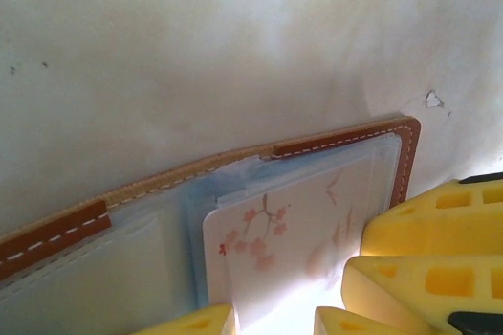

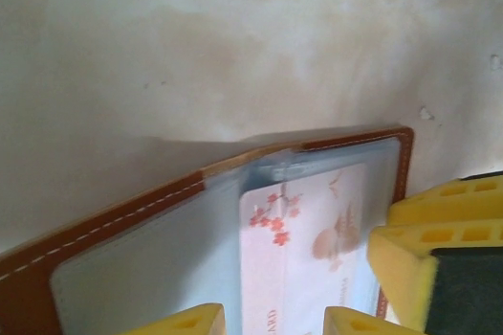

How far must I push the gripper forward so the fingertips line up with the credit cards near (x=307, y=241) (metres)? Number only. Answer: 0.043
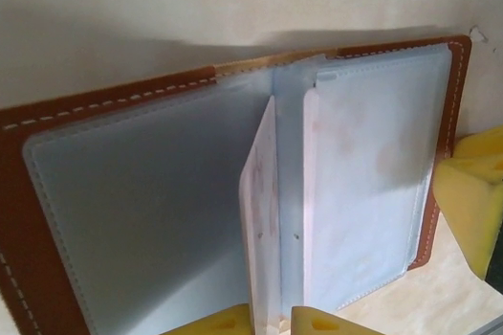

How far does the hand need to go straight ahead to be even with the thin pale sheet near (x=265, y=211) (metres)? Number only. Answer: 0.021
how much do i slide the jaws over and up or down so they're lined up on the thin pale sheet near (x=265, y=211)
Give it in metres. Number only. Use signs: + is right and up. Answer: (-0.003, +0.020)
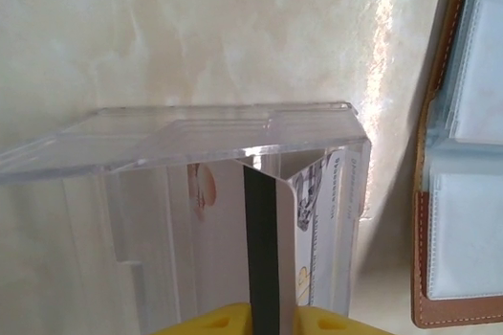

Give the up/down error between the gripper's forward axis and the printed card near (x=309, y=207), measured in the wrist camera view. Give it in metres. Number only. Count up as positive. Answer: +0.013
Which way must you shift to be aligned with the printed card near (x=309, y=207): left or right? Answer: right
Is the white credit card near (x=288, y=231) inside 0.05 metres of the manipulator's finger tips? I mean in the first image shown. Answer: yes
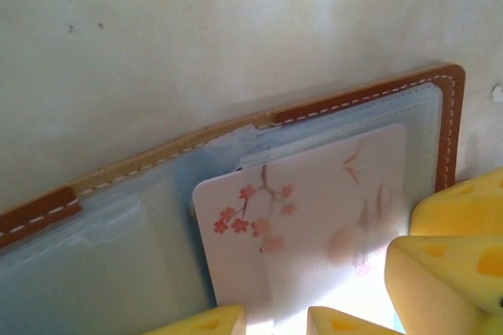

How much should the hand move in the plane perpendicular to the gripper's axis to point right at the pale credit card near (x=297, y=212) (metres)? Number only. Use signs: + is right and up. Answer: (+0.005, +0.028)
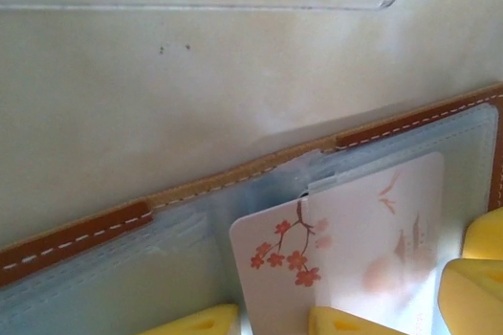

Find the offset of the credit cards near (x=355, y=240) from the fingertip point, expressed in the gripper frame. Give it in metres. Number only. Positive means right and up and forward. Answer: (+0.021, +0.016, +0.013)
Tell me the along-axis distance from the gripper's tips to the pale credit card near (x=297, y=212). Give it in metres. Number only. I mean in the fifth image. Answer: 0.008
